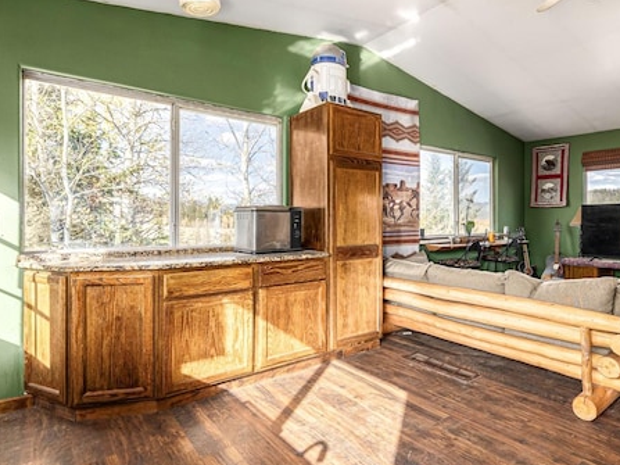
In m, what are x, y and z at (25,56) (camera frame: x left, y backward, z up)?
(1.82, -2.80, 1.15)

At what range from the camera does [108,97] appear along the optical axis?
3121mm

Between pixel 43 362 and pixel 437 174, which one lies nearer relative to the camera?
pixel 43 362

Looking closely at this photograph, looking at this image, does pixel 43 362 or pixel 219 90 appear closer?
pixel 43 362

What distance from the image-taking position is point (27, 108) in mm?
2868

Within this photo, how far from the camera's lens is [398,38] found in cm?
406

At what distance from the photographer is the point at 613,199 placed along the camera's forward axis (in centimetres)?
543

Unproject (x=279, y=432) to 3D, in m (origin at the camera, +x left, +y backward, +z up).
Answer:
(0.16, -2.36, -1.14)

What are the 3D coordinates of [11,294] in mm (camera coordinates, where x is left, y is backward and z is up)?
(1887, -2794, -397)

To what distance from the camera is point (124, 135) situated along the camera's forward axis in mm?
3179

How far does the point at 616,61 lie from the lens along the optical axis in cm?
376

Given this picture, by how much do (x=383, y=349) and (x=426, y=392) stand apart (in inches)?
37.2

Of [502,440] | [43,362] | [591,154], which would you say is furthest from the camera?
[591,154]

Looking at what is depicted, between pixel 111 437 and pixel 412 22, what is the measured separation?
4.01 meters

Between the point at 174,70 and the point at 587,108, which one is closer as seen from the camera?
the point at 174,70

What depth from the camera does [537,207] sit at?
6280 millimetres

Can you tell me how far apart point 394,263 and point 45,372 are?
286cm

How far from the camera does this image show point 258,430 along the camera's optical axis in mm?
2390

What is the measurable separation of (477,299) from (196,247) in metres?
2.31

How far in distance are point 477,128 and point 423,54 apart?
1.87 meters

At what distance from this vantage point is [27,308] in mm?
2796

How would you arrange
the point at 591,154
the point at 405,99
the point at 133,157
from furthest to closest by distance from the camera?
the point at 591,154
the point at 405,99
the point at 133,157

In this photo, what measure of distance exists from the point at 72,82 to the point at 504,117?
17.2ft
